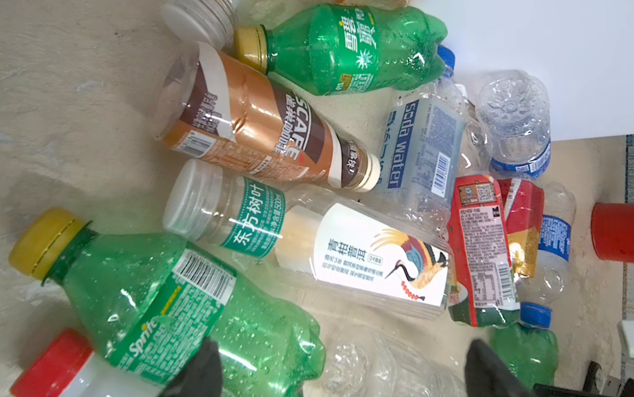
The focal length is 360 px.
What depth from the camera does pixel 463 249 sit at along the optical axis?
318 millimetres

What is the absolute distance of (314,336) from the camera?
0.218 metres

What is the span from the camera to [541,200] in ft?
1.196

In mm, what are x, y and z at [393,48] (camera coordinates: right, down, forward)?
(54, -100, 242)

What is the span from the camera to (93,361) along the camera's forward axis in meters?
0.190

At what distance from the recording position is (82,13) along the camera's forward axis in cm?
20.5

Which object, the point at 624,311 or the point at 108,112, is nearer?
the point at 108,112

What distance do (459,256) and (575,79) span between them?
0.183m

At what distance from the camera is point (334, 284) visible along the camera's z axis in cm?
22.6

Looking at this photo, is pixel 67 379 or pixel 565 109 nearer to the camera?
pixel 67 379

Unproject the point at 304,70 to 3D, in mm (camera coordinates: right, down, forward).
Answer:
(-8, -82, 237)

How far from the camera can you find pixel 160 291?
182mm

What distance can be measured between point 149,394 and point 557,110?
404 millimetres

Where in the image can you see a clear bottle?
(394, 390)

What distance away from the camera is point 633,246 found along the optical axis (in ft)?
1.748

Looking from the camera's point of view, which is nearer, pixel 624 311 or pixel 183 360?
pixel 183 360

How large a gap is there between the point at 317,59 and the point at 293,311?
0.148 m

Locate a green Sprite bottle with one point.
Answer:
[183, 302]
